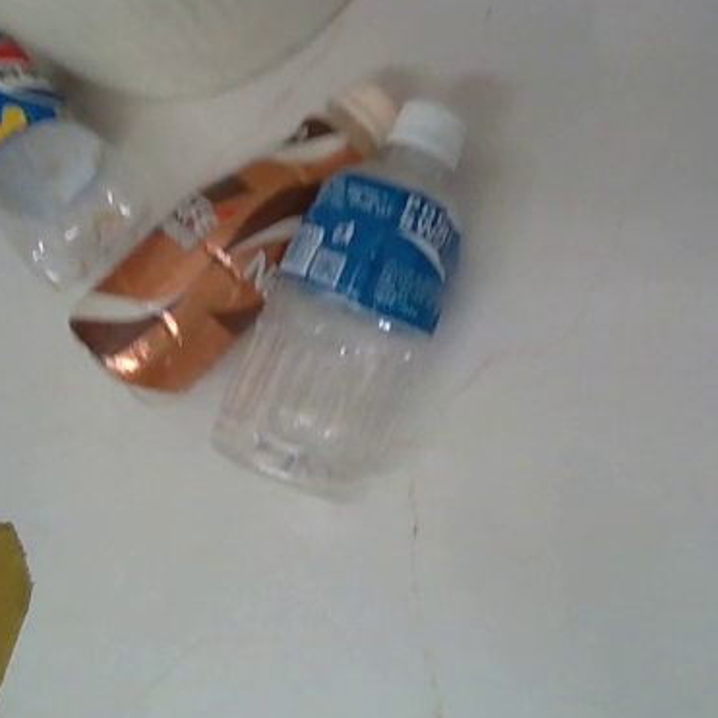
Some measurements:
Would turning the camera left swing it toward or away from the copper-labelled bottle at (209, 283)? Toward
Which edge of the photo, right or left, is the copper-labelled bottle at (209, 283) nearer to? Left
